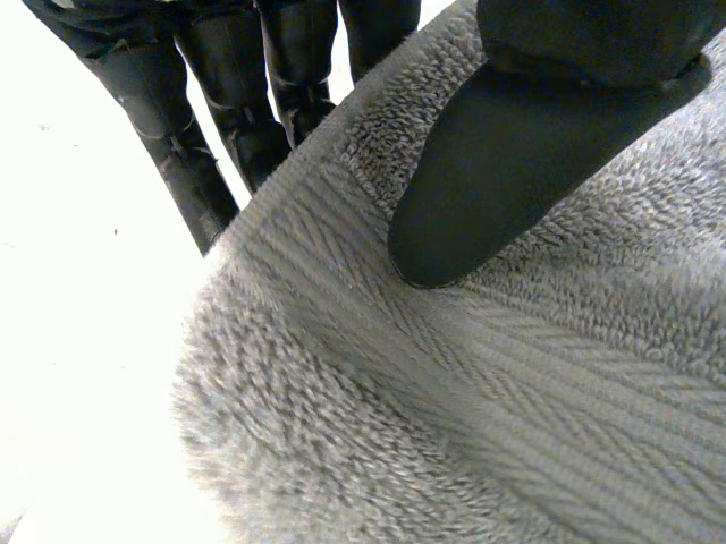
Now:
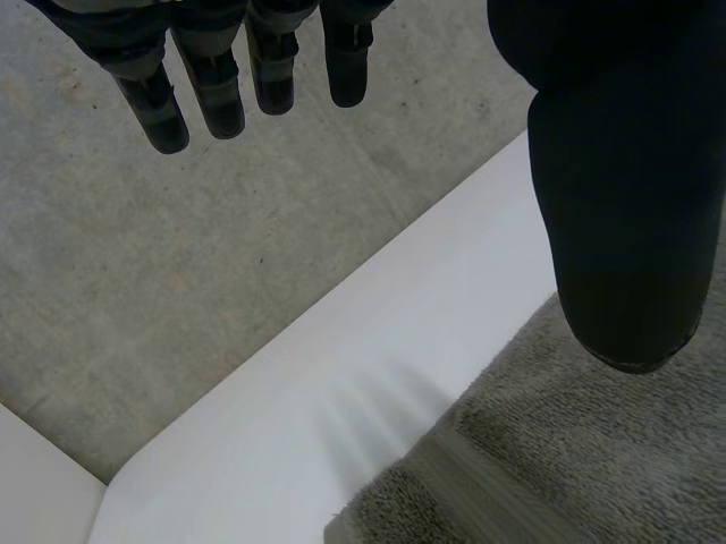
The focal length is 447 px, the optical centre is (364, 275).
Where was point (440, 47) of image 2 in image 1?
out of view
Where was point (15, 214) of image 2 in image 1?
out of view
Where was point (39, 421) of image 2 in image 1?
out of view
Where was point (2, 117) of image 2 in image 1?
out of view
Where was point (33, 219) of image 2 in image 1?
out of view
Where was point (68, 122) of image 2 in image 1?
out of view
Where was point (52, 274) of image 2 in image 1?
out of view
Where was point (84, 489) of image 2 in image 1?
out of view
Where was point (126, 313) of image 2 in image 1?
out of view
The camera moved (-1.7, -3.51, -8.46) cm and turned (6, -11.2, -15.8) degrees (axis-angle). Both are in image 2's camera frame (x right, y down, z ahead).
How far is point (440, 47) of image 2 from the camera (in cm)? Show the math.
Same point in image 1: out of view, so can't triangulate
Depth ≈ 67.2 cm
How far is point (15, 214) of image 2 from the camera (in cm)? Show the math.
Same point in image 1: out of view, so can't triangulate
Depth ≈ 53.3 cm
